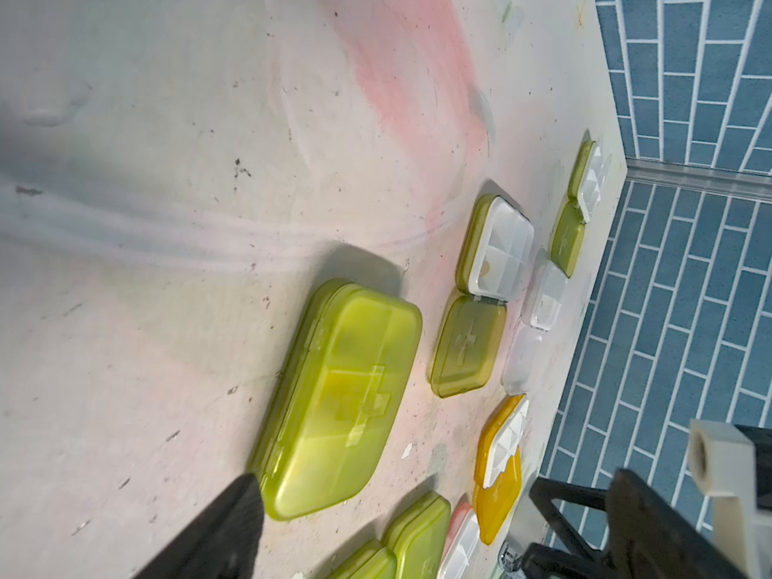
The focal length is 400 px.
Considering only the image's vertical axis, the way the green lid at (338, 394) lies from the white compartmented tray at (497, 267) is down.
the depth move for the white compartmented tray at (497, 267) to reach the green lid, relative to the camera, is closer
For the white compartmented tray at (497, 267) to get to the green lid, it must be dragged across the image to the left.
